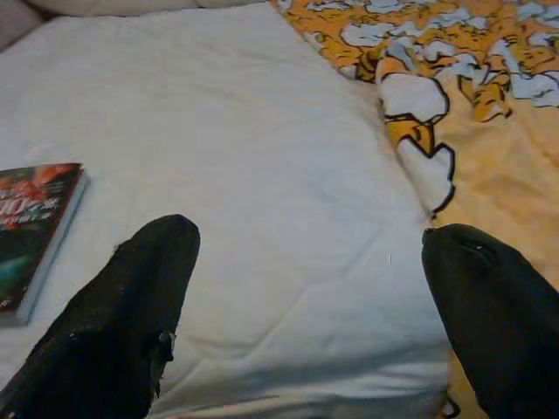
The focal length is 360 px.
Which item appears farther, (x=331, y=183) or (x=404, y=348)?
(x=331, y=183)

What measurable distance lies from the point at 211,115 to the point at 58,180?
23.5cm

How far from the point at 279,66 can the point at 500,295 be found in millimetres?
687

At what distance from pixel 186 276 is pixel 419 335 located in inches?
11.49

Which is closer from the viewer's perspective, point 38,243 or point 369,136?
point 38,243

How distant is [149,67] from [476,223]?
64.7 cm

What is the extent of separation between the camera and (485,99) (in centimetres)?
46.3

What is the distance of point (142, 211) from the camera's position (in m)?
0.390

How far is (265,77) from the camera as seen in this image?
0.650m

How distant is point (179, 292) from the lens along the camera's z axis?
0.087 m

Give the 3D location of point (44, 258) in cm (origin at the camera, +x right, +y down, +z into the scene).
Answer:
(-22.3, 4.4, 33.2)

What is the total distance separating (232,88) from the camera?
0.619m

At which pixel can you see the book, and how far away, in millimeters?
(34, 223), 357 millimeters

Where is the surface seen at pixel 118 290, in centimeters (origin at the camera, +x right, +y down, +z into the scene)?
(-3.0, 1.4, 6.4)

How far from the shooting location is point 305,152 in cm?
46.5

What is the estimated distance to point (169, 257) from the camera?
0.263 feet

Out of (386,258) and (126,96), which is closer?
(386,258)

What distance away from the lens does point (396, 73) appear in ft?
1.619
